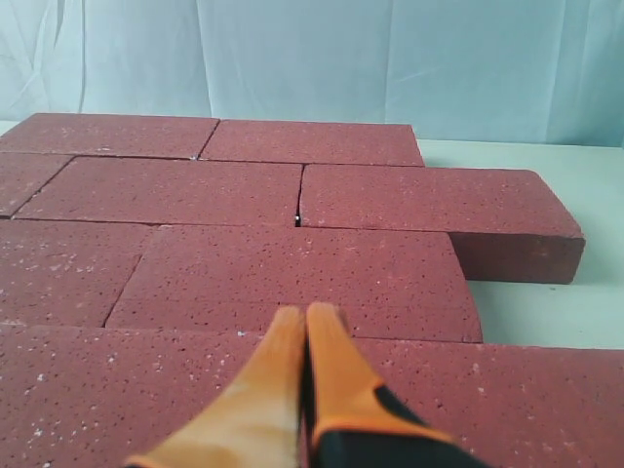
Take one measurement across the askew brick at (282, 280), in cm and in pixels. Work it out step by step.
True size ~ 23.4 cm
Edges: (134, 274), (467, 288)
Size in the image = sqrt((467 - 134)**2 + (288 - 274)**2) = 333 px
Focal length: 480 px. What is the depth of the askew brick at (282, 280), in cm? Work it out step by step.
Depth = focal length * true size / size in the image = 480 * 23.4 / 333 = 33.7 cm
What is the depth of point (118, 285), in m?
0.335
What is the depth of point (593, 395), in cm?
26.1
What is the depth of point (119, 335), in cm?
29.2
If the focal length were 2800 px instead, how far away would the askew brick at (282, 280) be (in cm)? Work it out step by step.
Depth = focal length * true size / size in the image = 2800 * 23.4 / 333 = 196.8 cm
